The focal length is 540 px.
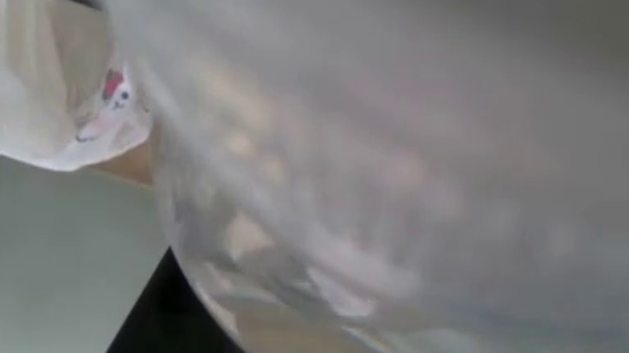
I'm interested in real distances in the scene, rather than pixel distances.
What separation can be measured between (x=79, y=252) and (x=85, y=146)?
123.9cm

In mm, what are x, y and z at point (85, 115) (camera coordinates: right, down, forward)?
(-217, -58, 517)

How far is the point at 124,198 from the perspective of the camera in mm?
1520

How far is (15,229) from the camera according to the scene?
5.564ft

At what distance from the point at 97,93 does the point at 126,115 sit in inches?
3.25

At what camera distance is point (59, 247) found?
63.50 inches

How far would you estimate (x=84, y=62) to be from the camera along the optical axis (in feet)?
1.73

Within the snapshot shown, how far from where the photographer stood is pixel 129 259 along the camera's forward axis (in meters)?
1.51

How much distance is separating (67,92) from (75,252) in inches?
46.80

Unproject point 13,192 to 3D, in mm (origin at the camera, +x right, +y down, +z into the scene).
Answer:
(-938, 48, 1709)

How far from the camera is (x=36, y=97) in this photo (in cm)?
49.8

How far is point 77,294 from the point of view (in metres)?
1.58

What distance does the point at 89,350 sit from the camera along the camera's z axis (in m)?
1.55

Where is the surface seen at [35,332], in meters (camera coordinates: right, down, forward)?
(-0.844, 0.473, 1.649)

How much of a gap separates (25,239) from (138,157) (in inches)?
55.05

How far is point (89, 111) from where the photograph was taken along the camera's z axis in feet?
1.69
